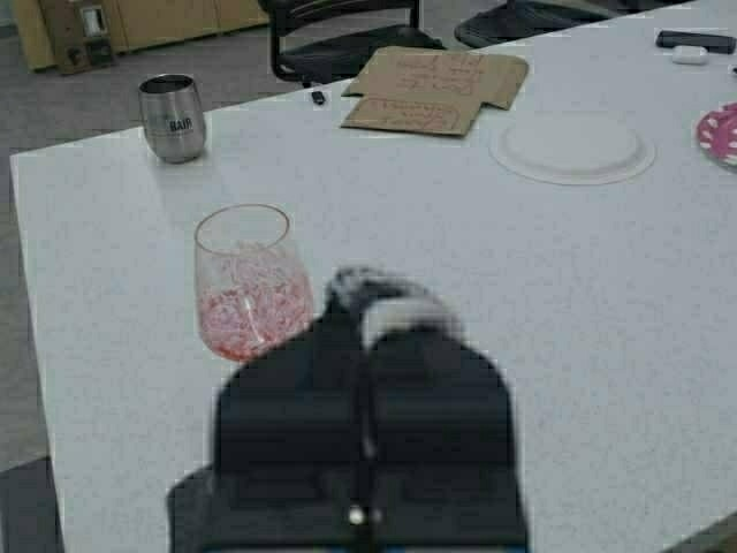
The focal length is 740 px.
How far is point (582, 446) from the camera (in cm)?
56.5
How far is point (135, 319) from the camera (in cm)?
71.6
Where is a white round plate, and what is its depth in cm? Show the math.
Pixel: (561, 149)
Edge pixels: (491, 149), (654, 149)
Size in pixels = 654 - 491 = 163 px
Actual size ≈ 20.9 cm
Depth = focal length × actual size / size in pixels = 740 × 20.9 / 163 = 94.9 cm
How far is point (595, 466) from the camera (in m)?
0.549
